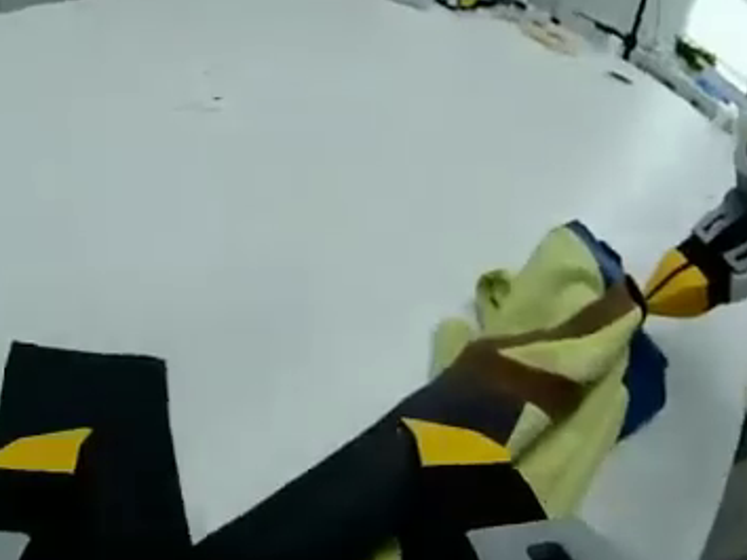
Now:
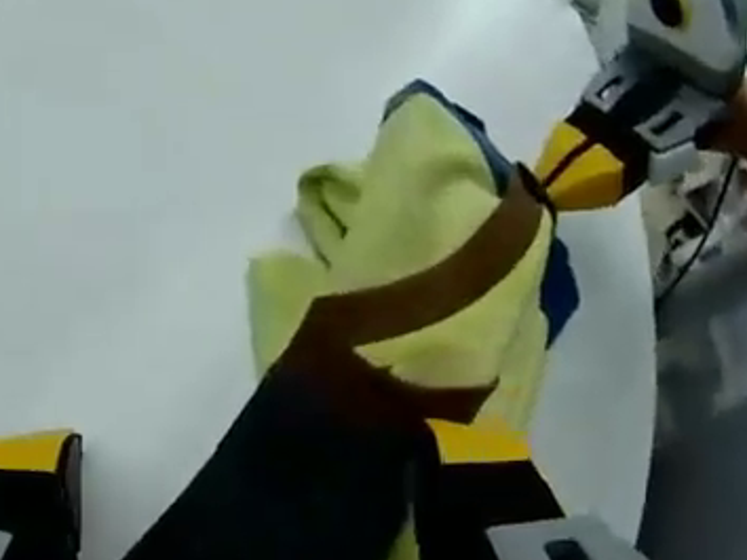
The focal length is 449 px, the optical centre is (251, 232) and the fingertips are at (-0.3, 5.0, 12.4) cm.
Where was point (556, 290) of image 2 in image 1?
[642, 381]
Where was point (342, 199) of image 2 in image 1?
[503, 295]
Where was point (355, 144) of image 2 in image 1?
[520, 261]
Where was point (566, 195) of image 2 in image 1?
[661, 304]
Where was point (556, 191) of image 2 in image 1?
[654, 301]
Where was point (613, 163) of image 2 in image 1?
[700, 280]
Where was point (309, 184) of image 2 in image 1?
[485, 284]
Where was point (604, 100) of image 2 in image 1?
[709, 233]
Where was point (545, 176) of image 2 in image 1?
[650, 290]
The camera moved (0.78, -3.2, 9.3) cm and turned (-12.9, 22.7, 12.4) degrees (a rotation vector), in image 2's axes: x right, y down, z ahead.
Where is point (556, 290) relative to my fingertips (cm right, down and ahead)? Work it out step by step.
In image 1: (642, 381)
Lens distortion: too large to triangulate
Depth by eye ≈ 21.1 cm
Right of the camera ≈ 17.4 cm
Down from the camera ≈ 3.3 cm
Offset = (right, down, depth) − fingertips = (17.4, 3.3, 21.1) − (-0.3, 5.0, 12.4) = (17.7, -1.7, 8.7) cm
Between the fingers? no
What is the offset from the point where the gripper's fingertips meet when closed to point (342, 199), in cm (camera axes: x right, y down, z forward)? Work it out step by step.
In image 1: (503, 295)
Lens distortion: too large to triangulate
Depth by eye ≈ 19.7 cm
Right of the camera = (x − centre x) × depth ÷ focal length = (342 − 251) × 19.7 ÷ 449 = 4.0 cm
Down from the camera = (y − centre y) × depth ÷ focal length = (199 − 232) × 19.7 ÷ 449 = -1.4 cm
Offset = (right, down, depth) − fingertips = (4.0, -1.4, 19.7) − (-0.3, 5.0, 12.4) = (4.3, -6.4, 7.3) cm
Between the fingers? no
